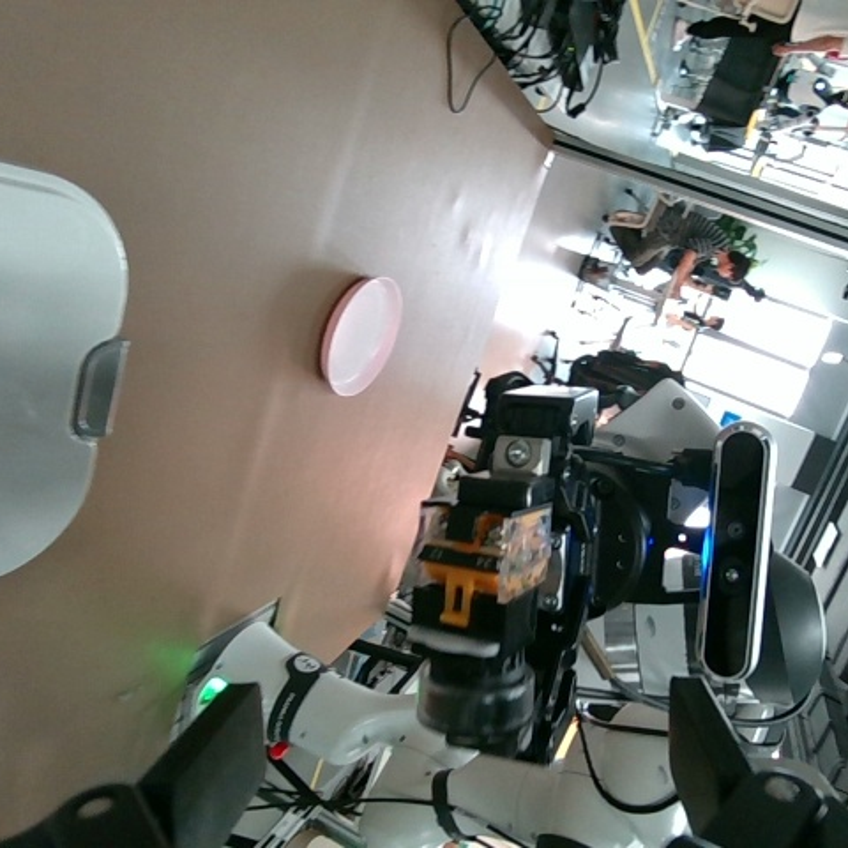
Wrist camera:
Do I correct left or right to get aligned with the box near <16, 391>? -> left
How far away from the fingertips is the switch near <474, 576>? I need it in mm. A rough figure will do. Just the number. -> 42
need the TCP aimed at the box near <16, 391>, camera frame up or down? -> up
